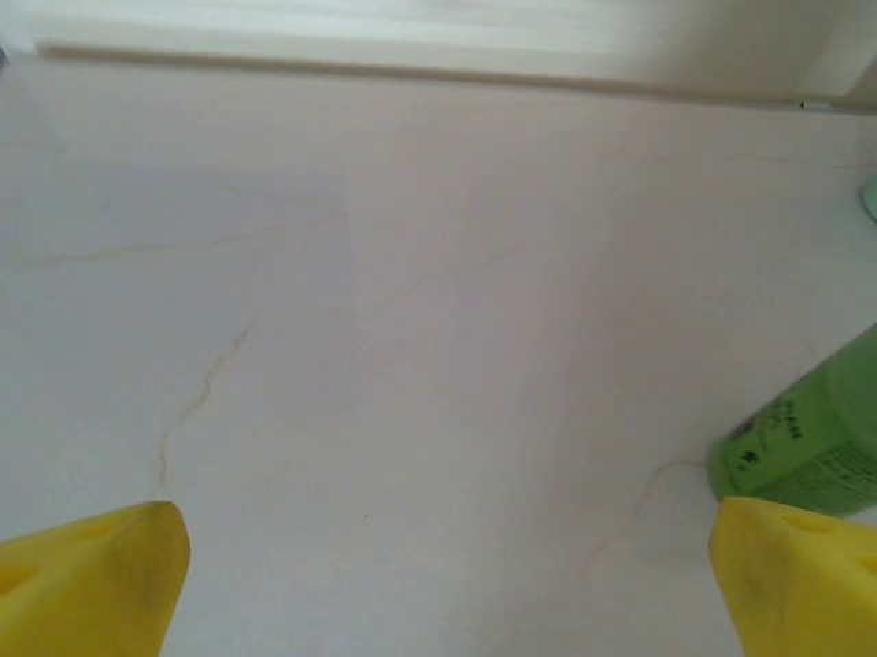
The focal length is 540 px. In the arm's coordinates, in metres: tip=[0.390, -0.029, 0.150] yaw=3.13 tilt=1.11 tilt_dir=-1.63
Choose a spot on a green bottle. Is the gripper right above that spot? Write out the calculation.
Green bottle: at (809, 438)
Going straight down, the gripper lands at: (418, 641)
Error right in the picture ≈ 0.131 m
Error up in the picture ≈ 0.053 m
Picture right, in the arm's axes = (cos(yaw), sin(yaw)) = (cos(3.13), sin(3.13)) = (-1.000, 0.012)
Picture up, in the arm's axes = (-sin(yaw), cos(yaw)) = (-0.012, -1.000)
Move = error right × picture right + error up × picture up = 0.131 × (-1.000, 0.012) + 0.053 × (-0.012, -1.000) = (-0.132, -0.051) m
Target = tip + move = (0.390, -0.029) + (-0.132, -0.051) = (0.258, -0.080) m
Distance to move = √((-0.132)² + (-0.051)²) = 0.142 m
Lined up (within 0.02 m)? 0.142 ≥ 0.02, so no
